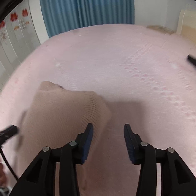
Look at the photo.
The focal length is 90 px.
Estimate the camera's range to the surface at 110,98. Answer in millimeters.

230 mm, roughly.

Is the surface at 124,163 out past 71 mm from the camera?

Yes

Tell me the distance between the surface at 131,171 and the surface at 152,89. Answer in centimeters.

Somewhere around 21.8 cm.

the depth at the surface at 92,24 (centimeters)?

Estimated at 142.7 cm.

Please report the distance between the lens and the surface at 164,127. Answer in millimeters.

It's roughly 164 mm from the lens.

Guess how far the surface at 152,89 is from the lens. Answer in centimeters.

That's 23.3 cm.

